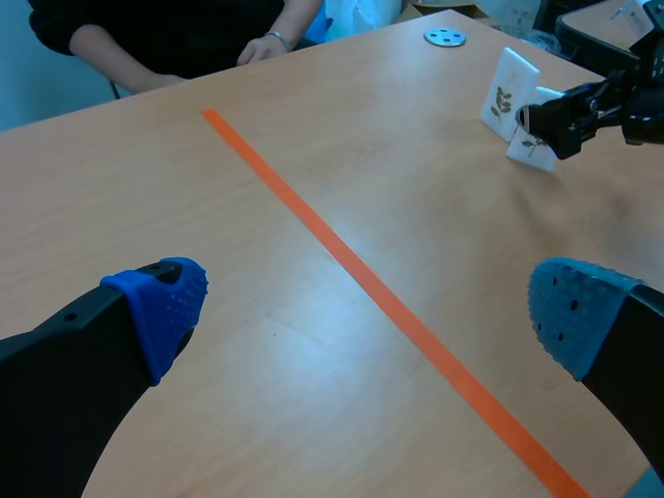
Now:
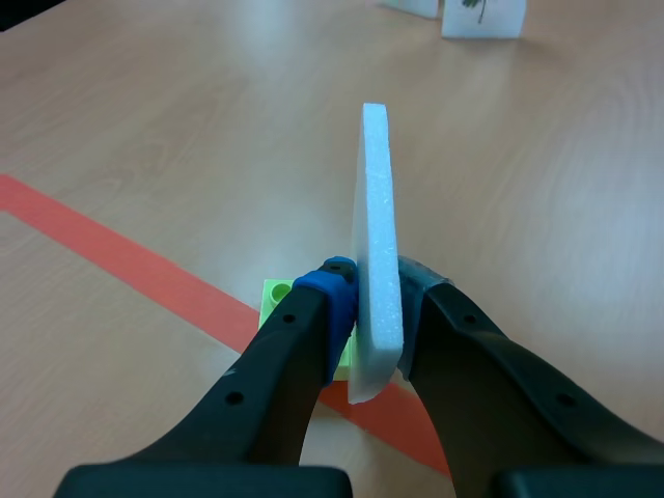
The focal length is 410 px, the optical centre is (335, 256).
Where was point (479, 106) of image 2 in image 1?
[504, 203]
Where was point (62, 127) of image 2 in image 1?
[282, 133]
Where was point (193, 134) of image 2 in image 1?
[349, 163]
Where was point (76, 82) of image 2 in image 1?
[292, 109]
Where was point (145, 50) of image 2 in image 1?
[335, 102]
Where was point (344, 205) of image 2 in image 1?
[413, 226]
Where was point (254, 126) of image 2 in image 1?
[382, 170]
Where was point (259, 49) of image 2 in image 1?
[399, 125]
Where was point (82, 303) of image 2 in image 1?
[280, 224]
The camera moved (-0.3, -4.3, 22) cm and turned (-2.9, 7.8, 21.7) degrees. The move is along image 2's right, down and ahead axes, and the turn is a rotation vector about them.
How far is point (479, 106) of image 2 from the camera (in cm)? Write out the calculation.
Same point in image 1: (504, 203)
Lens distortion: small
Corrected for the turn = (504, 203) rotated by (2.9, -7.8, -21.7) degrees = (411, 138)
Disparity in x = 411 - 479 = -68 px
Pixels from centre = 411 - 335 = 76 px
Depth = (focal length * move right - pixels from centre * move ahead) / disparity = (410 * (-0.3) - 76 * 22) / (-68) = (-123 - 1672) / (-68) = -1795 / (-68) = 26.4 cm
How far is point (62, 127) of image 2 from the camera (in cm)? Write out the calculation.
Same point in image 1: (282, 133)
Lens distortion: small
Corrected for the turn = (282, 133) rotated by (2.9, -7.8, -21.7) degrees = (175, 146)
Disparity in x = 175 - 62 = 113 px
Pixels from centre = 175 - 335 = -160 px
Depth = (focal length * move right - pixels from centre * move ahead) / disparity = (410 * (-0.3) - (-160) * 22) / 113 = (-123 - (-3520)) / 113 = 3397 / 113 = 30.1 cm
